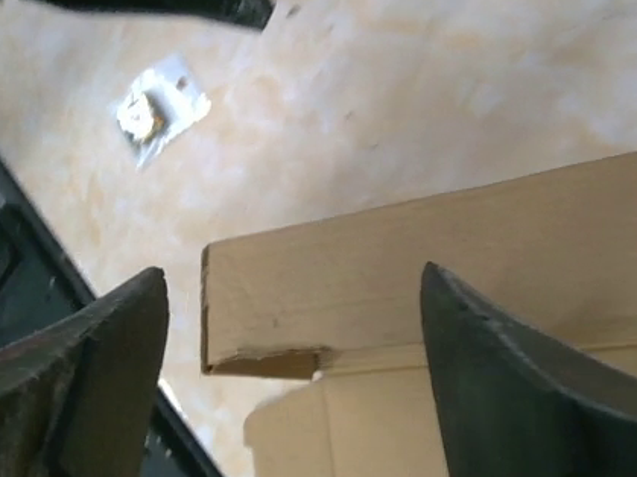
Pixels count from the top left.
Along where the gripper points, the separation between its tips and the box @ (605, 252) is 1.9 centimeters.
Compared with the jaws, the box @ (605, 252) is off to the right.
